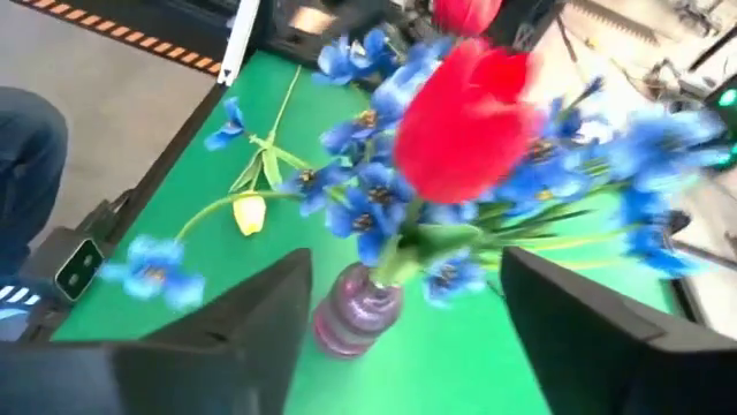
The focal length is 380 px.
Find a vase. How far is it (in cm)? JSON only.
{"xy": [357, 312], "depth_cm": 29.3}
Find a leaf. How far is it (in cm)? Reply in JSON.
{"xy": [272, 173], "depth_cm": 43.9}
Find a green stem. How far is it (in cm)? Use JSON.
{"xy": [228, 200], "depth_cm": 41.9}
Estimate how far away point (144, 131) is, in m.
1.46
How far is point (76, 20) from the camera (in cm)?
167.8
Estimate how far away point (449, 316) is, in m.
0.42
